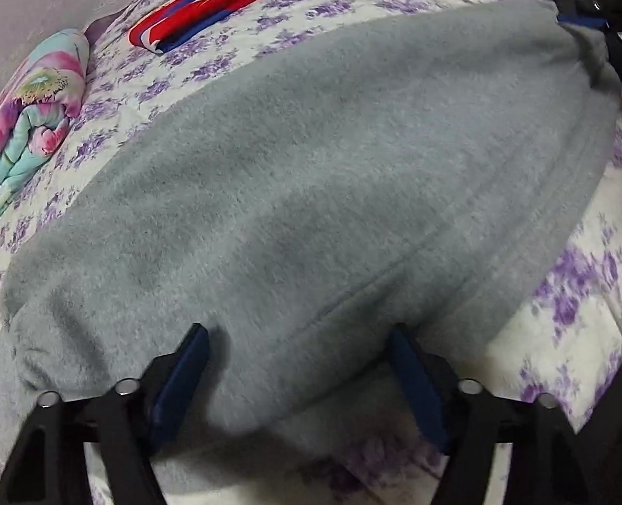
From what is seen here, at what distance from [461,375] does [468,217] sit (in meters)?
0.072

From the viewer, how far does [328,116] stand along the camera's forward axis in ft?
0.503

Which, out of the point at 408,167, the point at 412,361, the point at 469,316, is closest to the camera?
the point at 412,361

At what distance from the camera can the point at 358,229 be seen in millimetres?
130

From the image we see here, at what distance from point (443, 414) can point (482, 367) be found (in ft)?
0.194

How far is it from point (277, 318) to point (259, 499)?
0.293 ft

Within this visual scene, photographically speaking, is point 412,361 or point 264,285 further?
point 264,285

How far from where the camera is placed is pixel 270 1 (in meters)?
0.306

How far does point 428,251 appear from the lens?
0.402 feet

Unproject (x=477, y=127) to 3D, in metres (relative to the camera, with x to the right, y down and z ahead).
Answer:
(0.100, -0.074, 0.144)

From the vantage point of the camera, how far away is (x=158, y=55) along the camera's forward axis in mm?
310

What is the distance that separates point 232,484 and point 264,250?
0.109 m

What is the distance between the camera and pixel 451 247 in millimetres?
122

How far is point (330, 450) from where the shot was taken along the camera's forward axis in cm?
10.2

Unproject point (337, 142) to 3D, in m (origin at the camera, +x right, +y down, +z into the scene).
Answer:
(0.015, -0.059, 0.150)

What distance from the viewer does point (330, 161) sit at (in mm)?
145

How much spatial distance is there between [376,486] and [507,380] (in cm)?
7.4

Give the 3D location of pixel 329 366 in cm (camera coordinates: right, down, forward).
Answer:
(0.8, 4.5, 11.0)

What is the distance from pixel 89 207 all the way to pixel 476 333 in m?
0.222

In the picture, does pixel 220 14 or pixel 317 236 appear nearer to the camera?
pixel 317 236

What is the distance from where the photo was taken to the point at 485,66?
154mm

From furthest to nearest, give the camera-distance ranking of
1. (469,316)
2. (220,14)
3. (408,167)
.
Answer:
(220,14) → (408,167) → (469,316)

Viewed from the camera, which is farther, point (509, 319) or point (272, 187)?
point (272, 187)
